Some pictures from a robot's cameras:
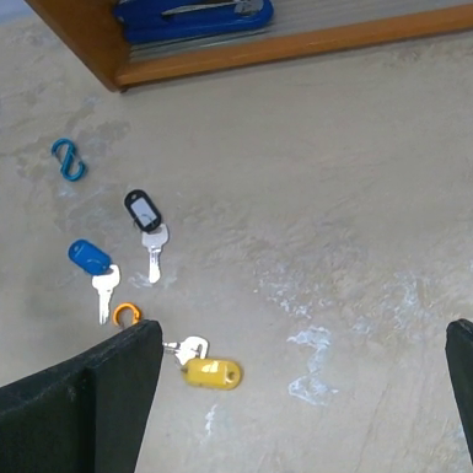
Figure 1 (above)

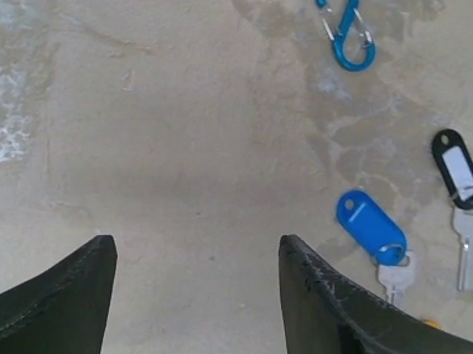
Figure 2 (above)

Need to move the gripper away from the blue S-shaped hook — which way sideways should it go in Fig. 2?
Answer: left
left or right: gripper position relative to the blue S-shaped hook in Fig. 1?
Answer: right
